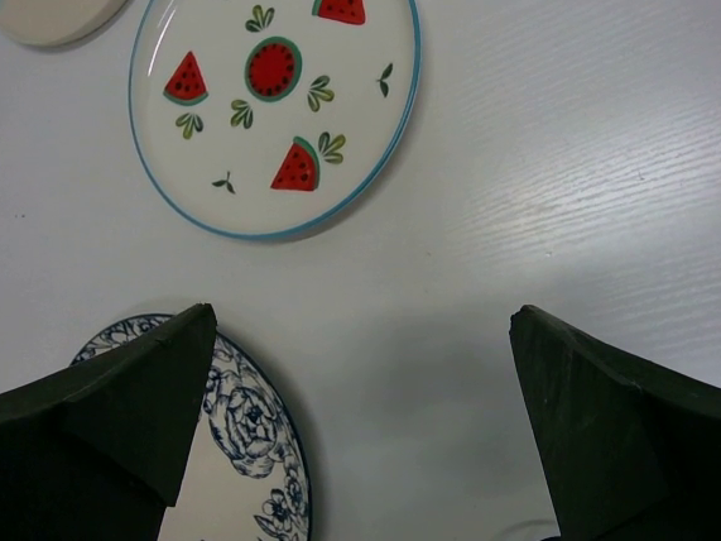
**Question:** Looking down the gripper's axis, how far ahead of the tips is the floral plate at column 245, row 483? Round it. Tell me briefly.
**Answer:** 1 cm more.

**Question:** Do we move right or left to line up with the watermelon-patterned plate at column 277, row 54? Tell me briefly.
**Answer:** Left!

**Question:** How far into the scene is the watermelon-patterned plate at column 277, row 54, counting from the camera? Round it. Answer in a sentence.
**Answer:** I'd say 31 cm.

**Question:** Tell me the sideways offset of the floral plate at column 245, row 483 relative to the end effector. Round it. Tell me briefly.
**Answer:** Just about 8 cm left.

